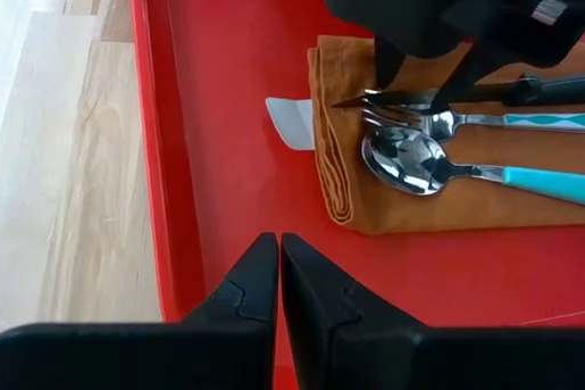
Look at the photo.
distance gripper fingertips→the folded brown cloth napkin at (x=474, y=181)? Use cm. 16.4cm
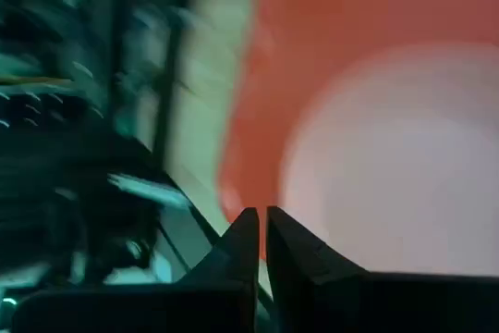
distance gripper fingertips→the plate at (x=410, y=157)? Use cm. 18.9cm
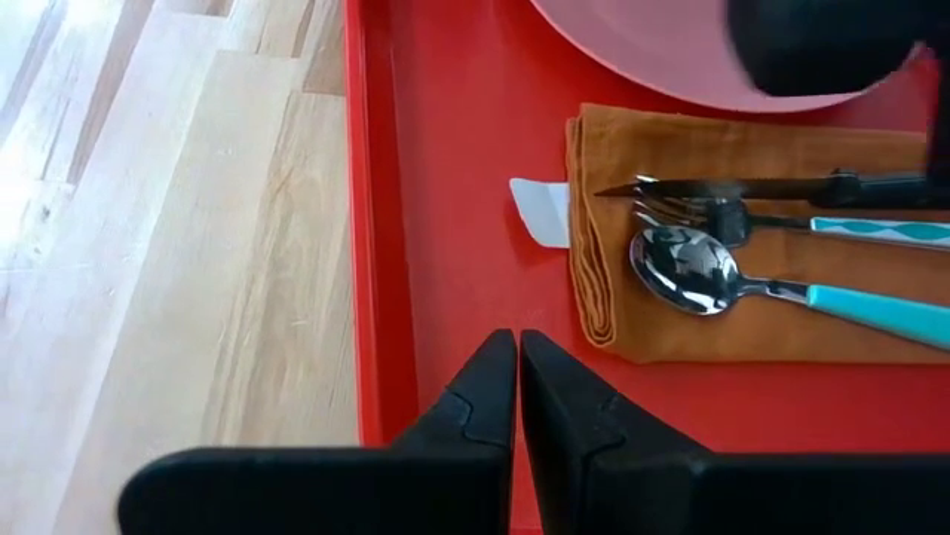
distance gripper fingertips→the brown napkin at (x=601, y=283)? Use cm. 11.5cm
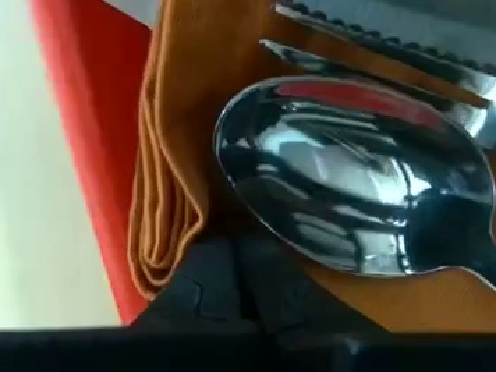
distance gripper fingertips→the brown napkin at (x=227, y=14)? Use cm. 5.3cm
